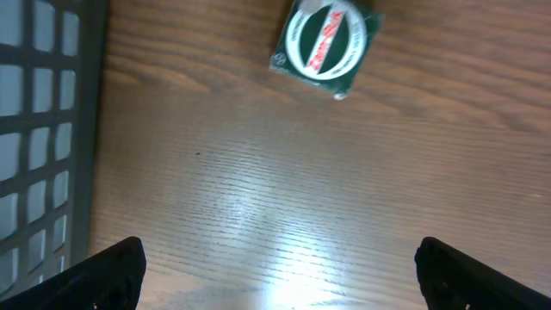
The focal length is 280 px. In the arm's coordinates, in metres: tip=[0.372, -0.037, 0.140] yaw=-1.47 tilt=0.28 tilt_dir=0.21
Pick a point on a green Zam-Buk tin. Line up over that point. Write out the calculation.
Green Zam-Buk tin: at (330, 29)
Going straight down, the gripper lands at: (282, 163)
Gap right in the picture ≈ 0.033 m
Gap up in the picture ≈ 0.102 m
Picture right, in the arm's axes = (cos(yaw), sin(yaw)) = (cos(-1.47), sin(-1.47)) = (0.101, -0.995)
Picture up, in the arm's axes = (-sin(yaw), cos(yaw)) = (0.995, 0.101)
Move = gap right * picture right + gap up * picture up = 0.033 * (0.101, -0.995) + 0.102 * (0.995, 0.101) = (0.105, -0.023) m
New position = tip + move = (0.372, -0.037) + (0.105, -0.023) = (0.477, -0.060) m
Length of the move = sqrt(0.105^2 + (-0.023)^2) = 0.107 m
Lined up already (within 0.02 m)? 0.107 >= 0.02, so no
